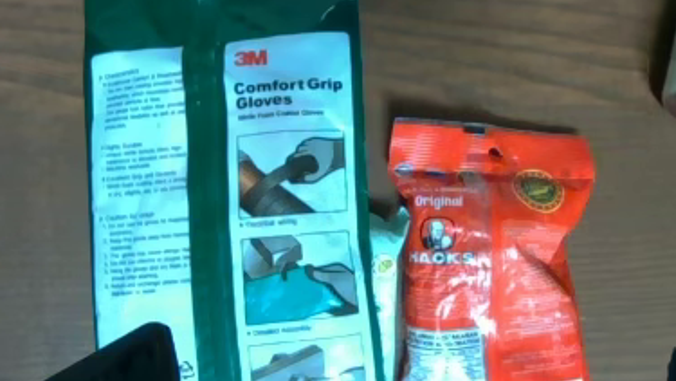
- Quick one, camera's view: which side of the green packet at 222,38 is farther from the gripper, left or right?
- Left.
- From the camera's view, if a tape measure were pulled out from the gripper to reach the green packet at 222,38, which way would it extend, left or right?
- Left.
